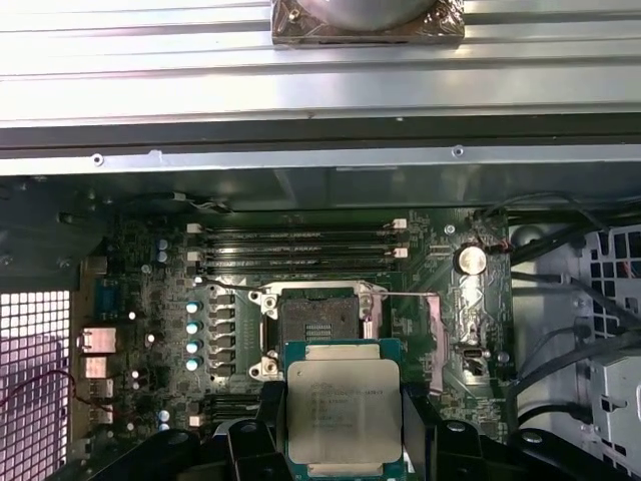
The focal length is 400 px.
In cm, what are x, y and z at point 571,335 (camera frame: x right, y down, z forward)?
(19.3, 6.9, 30.0)

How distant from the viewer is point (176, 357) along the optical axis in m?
0.293

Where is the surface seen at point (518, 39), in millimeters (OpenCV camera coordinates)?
(165, -169, 324)

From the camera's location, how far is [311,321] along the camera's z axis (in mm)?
289

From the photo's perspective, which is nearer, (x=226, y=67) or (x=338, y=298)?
(x=338, y=298)

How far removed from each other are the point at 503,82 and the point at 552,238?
0.132 m

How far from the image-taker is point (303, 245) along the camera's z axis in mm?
296

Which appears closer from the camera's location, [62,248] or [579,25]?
[62,248]

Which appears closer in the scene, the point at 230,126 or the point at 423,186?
the point at 230,126

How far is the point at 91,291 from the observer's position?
0.924ft

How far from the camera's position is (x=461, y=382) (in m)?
0.287

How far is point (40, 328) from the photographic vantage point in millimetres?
233

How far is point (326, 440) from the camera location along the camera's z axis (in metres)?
0.149

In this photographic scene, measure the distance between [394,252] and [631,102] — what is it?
23.6 cm

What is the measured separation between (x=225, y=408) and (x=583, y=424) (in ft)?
0.872

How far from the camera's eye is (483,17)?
12.82 inches

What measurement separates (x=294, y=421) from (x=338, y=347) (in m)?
0.032

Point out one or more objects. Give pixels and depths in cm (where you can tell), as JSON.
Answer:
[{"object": "thin wire locking lever", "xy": [241, 288]}, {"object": "cpu cover", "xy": [438, 346], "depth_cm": 28.3}]
